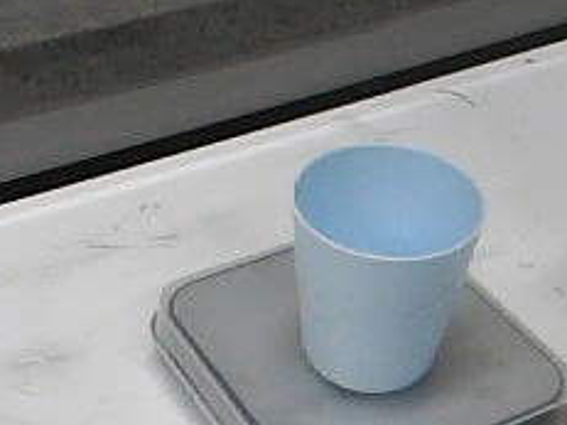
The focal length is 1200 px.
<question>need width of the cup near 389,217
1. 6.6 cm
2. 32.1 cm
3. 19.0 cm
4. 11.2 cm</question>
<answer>1</answer>
